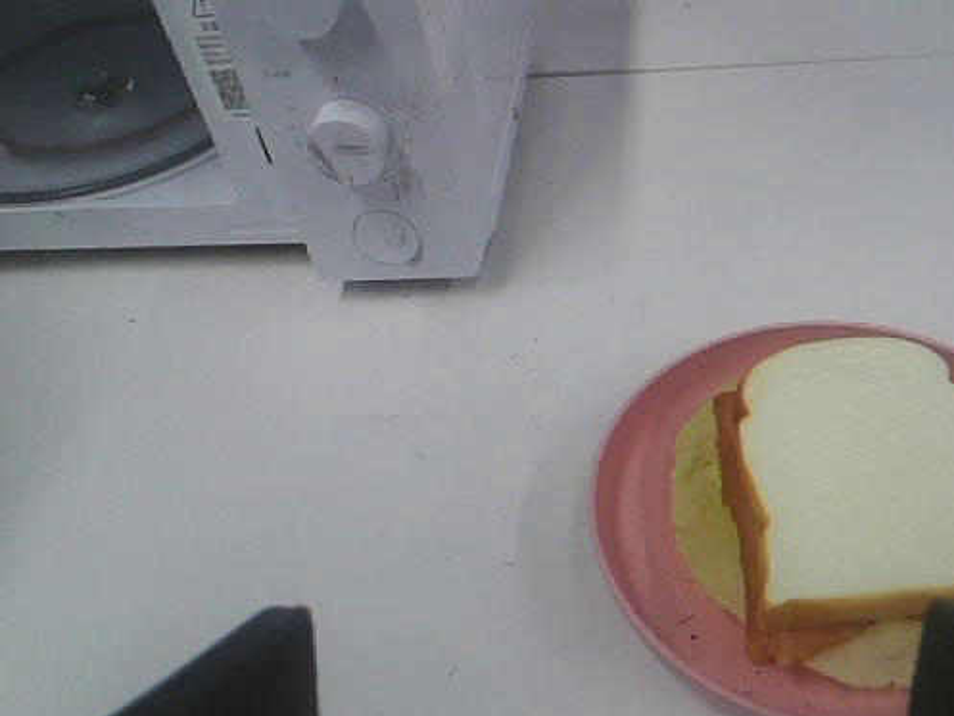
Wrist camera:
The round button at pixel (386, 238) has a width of 3 cm.
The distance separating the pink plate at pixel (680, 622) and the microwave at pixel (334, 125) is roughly 27 cm.
